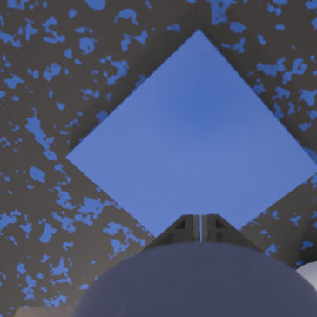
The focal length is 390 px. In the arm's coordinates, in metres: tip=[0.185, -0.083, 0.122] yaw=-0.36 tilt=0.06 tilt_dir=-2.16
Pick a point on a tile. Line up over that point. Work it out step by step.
Tile: pixel (193, 144)
Spot straight below the gripper: (201, 167)
Error right in the picture ~ -0.004 m
Error up in the picture ~ 0.013 m
Picture right, in the arm's axes = (cos(yaw), sin(yaw)) = (cos(-0.36), sin(-0.36)) = (0.936, -0.352)
Picture up, in the arm's axes = (-sin(yaw), cos(yaw)) = (0.352, 0.936)
Move = error right * picture right + error up * picture up = -0.004 * (0.936, -0.352) + 0.013 * (0.352, 0.936) = (0.001, 0.014) m
Goal = tip + move = (0.185, -0.083) + (0.001, 0.014) = (0.186, -0.069) m
Length of the move = sqrt(0.001**2 + 0.014**2) = 0.014 m
Lined up before moving (within 0.02 m)? 0.014 < 0.02, so yes
